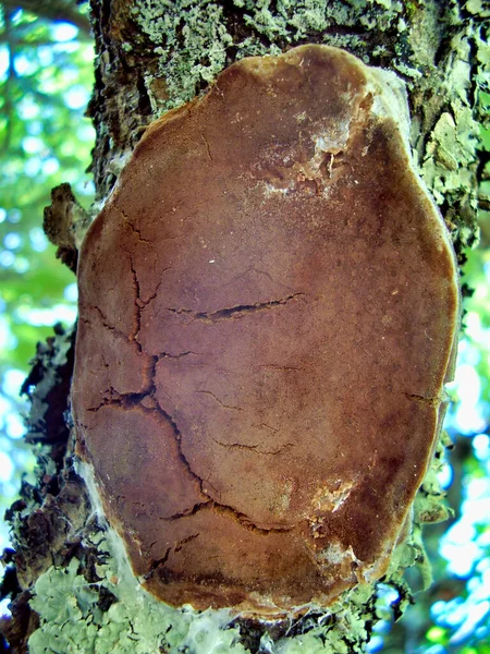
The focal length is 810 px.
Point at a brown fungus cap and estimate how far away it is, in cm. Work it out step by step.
Pixel: (265, 338)
Opposite edges: (239, 608), (304, 46)
Size in pixels = √((304 - 239)² + (608 - 46)²) = 566 px
Actual size ≈ 12.1 cm
Distance = focal length · actual size / size in pixels = 810 · 12.1 / 566 = 17.3 cm
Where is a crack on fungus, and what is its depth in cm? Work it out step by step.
Pixel: (233, 310)
Opposite edges: (167, 310), (305, 294)
Size in pixels = √((305 - 167)² + (310 - 294)²) = 139 px
Actual size ≈ 3.0 cm
Distance = focal length · actual size / size in pixels = 810 · 3.0 / 139 = 17.5 cm
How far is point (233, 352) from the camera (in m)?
0.17
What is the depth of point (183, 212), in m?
0.18
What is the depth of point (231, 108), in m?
0.17
